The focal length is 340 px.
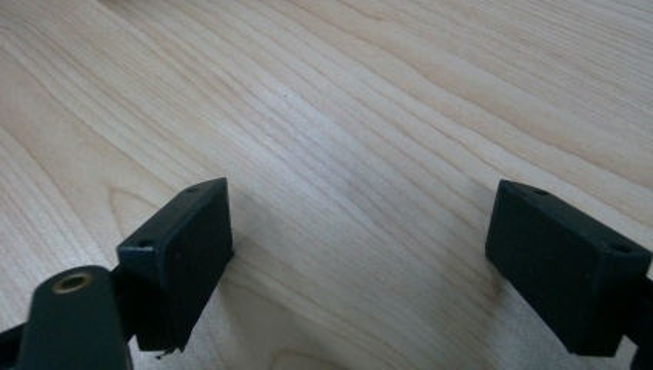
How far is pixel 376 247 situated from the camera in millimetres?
102

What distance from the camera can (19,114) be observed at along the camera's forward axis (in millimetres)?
127

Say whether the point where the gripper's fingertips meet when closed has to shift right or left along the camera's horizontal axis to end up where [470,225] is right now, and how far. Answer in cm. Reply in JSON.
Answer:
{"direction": "right", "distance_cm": 3.7}

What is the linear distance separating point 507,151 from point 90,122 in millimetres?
153

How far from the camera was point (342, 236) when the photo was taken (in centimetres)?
10.4

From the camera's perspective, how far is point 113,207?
4.28 inches

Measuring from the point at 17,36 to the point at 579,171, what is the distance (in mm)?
233

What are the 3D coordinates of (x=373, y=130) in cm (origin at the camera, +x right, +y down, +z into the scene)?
(1.7, -2.0, 12.2)

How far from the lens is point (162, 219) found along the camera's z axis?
0.067 metres

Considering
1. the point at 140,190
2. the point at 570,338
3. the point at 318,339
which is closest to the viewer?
the point at 570,338

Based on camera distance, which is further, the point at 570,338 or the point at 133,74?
the point at 133,74

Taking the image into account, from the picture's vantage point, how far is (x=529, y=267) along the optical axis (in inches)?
2.95

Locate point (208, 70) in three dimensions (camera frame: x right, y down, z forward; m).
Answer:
(-0.048, -0.047, 0.137)

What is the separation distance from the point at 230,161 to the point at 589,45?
0.157 m

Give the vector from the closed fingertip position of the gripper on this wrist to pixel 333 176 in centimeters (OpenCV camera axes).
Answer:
(-0.6, -0.9, 0.1)

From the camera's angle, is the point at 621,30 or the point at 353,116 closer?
the point at 353,116

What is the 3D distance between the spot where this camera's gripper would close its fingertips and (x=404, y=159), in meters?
0.024

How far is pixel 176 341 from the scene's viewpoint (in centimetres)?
6.4

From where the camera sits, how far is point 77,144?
0.395ft

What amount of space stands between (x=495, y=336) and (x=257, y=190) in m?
0.082

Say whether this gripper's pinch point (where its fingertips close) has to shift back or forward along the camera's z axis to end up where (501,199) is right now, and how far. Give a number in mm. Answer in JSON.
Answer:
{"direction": "back", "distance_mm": 29}

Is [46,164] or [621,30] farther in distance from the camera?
[621,30]

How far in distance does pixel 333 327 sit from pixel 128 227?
0.071 meters

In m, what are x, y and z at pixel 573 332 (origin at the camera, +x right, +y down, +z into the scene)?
(0.047, 0.028, 0.064)

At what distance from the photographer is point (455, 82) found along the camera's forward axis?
13.3 cm

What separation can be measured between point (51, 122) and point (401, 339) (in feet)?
0.473

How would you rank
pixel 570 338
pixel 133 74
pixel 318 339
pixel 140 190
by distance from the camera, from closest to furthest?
1. pixel 570 338
2. pixel 318 339
3. pixel 140 190
4. pixel 133 74
